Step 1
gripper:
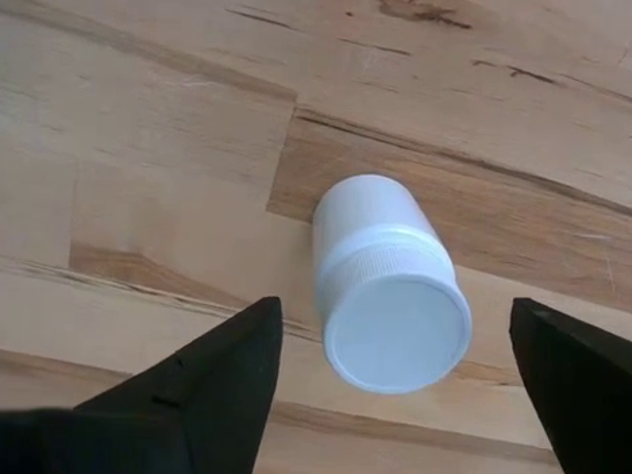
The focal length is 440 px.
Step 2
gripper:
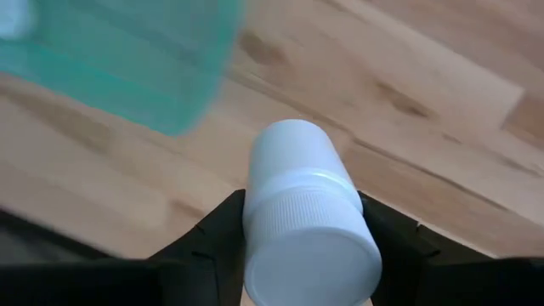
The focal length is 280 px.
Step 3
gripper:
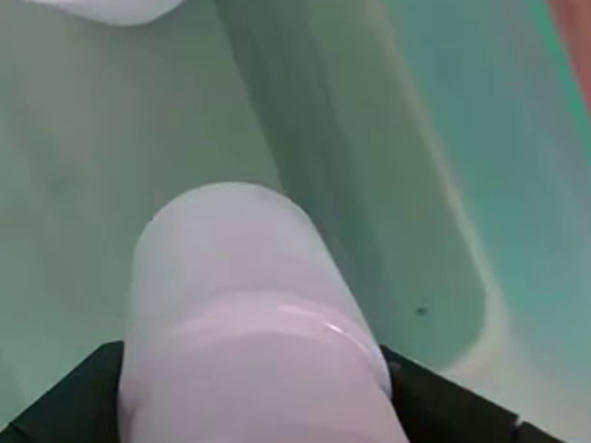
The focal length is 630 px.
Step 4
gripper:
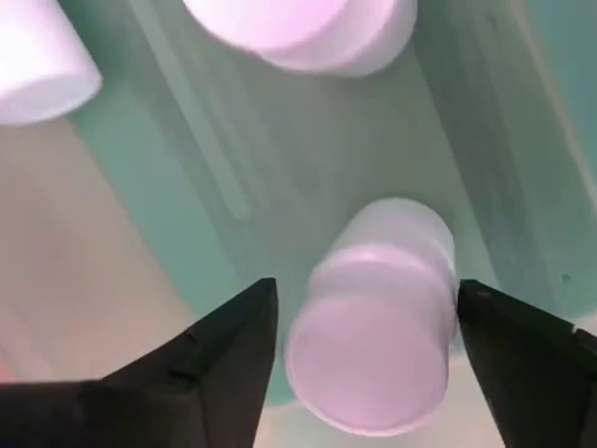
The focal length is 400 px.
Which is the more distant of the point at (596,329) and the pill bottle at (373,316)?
The point at (596,329).
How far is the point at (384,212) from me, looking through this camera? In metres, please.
Around 0.125 m.
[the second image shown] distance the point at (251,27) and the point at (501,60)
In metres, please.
Around 0.196 m.
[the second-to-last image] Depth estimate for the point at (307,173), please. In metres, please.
Around 0.154 m.
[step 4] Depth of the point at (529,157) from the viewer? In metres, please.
Around 0.123 m.
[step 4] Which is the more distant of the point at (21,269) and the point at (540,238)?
The point at (21,269).
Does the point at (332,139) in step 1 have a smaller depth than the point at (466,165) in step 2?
Yes.
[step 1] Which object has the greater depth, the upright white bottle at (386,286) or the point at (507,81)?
The point at (507,81).
